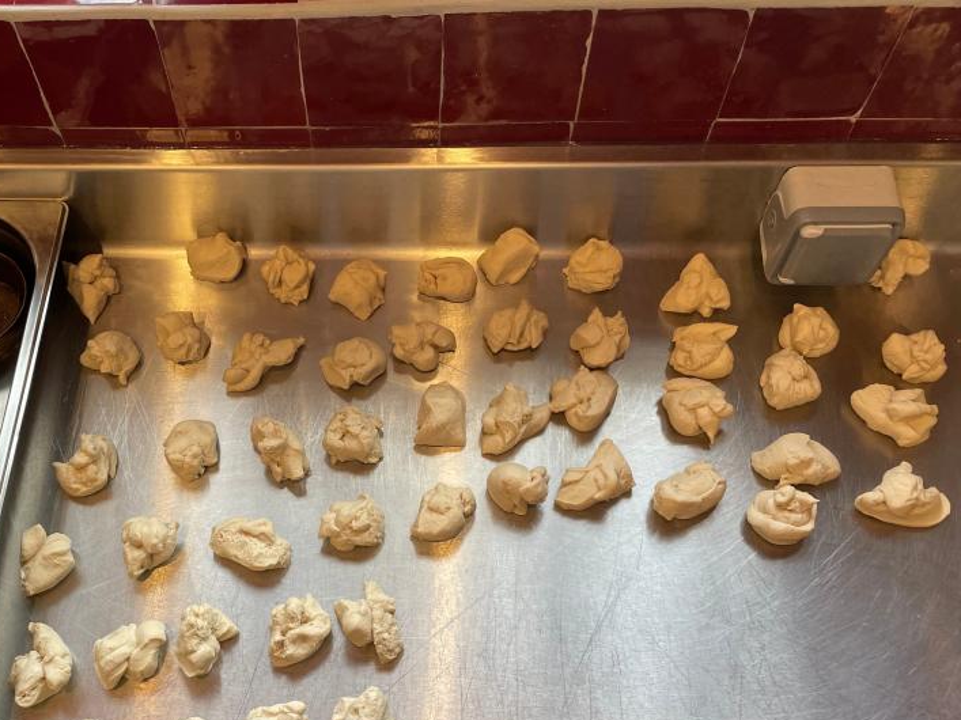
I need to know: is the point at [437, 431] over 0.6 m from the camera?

Yes.

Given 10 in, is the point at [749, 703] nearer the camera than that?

No.

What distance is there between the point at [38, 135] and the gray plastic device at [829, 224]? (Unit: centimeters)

About 56.5 cm.

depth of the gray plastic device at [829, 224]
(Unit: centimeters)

About 95.8 cm.

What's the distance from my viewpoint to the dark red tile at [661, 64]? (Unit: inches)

About 36.8 in.

